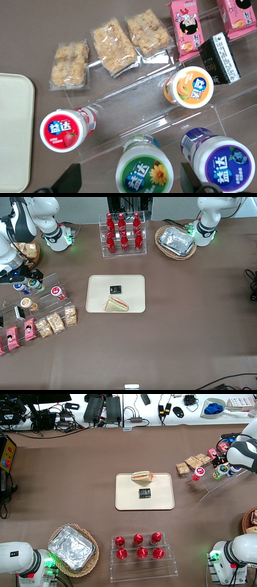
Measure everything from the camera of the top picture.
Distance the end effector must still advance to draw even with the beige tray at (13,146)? 215 mm.
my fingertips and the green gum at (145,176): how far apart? 17 mm.
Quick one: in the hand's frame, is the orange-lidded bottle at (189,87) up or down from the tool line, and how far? 68 mm up.
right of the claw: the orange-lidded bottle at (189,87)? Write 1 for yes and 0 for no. 1
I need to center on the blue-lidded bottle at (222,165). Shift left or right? Right.
